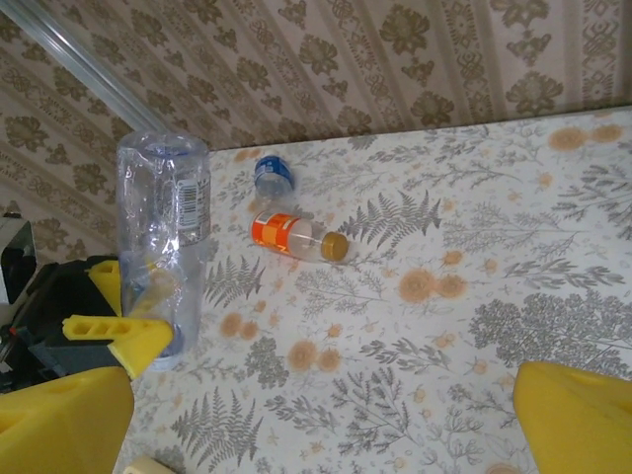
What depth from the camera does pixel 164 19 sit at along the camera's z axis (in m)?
0.632

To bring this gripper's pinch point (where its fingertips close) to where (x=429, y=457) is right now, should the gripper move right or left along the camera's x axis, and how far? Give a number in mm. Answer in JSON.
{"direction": "right", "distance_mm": 106}

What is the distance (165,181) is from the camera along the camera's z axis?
22.0 centimetres

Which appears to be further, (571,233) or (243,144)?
(243,144)

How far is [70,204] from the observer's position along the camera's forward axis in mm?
784

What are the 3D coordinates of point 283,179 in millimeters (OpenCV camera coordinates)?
(-60, -99, 667)

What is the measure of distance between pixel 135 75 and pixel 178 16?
22.4 centimetres

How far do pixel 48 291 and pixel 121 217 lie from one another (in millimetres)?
96

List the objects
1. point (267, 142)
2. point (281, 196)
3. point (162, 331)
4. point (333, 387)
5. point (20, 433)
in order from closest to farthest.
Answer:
point (20, 433)
point (162, 331)
point (333, 387)
point (281, 196)
point (267, 142)

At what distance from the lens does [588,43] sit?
0.445m

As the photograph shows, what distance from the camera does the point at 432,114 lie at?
0.612m

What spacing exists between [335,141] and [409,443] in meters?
0.511

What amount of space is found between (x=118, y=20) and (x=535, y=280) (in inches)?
30.10

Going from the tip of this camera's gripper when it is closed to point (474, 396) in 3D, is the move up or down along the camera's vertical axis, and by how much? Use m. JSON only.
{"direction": "down", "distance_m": 0.123}

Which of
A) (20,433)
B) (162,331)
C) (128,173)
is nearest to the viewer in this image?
(20,433)

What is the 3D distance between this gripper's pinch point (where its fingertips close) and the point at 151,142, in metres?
0.183

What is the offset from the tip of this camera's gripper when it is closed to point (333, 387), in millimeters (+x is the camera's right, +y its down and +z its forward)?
(16, 144, 364)

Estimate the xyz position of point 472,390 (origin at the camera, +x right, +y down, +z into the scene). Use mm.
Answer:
(154, 154, 384)

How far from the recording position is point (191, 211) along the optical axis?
8.99 inches

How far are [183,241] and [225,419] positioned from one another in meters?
0.364

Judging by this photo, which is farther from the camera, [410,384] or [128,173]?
[410,384]

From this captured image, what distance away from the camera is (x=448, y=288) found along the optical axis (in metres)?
0.454

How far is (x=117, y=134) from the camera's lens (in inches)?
33.60

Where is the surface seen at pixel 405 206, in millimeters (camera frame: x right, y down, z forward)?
(124, -43, 551)

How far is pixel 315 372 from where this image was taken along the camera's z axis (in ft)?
1.571

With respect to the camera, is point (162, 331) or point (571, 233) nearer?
point (162, 331)

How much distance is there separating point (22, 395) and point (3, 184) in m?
0.812
